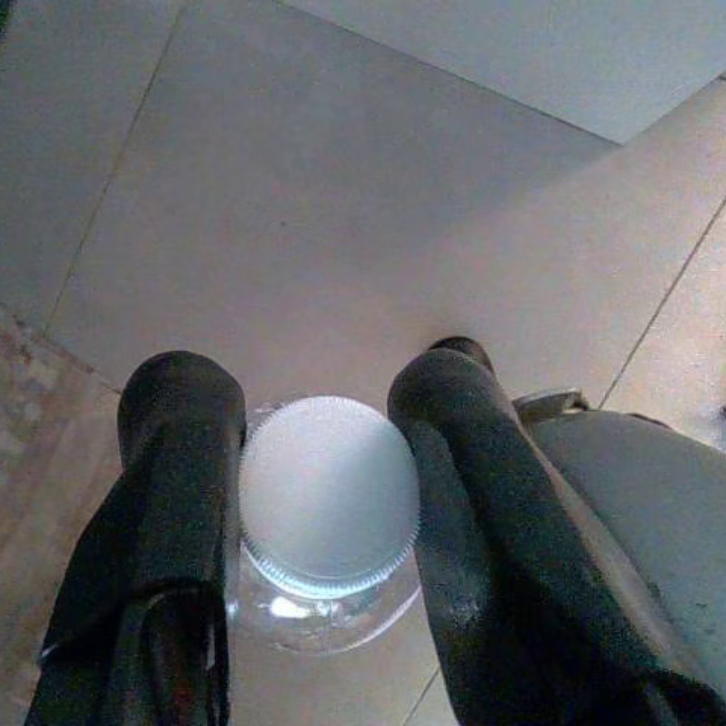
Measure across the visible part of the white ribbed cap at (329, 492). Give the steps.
Physical size ≈ 2.9 cm
Edge pixels: (329, 397), (329, 598)
Size in the image = 598 − 397 = 201 px
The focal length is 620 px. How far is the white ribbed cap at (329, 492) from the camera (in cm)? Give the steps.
Depth = focal length × physical size ÷ size in the image = 620 × 2.9 ÷ 201 = 8.9 cm
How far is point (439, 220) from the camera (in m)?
0.63
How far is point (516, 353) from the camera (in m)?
0.63
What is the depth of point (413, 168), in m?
0.63
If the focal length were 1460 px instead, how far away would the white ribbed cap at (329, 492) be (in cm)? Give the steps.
Depth = focal length × physical size ÷ size in the image = 1460 × 2.9 ÷ 201 = 21.1 cm
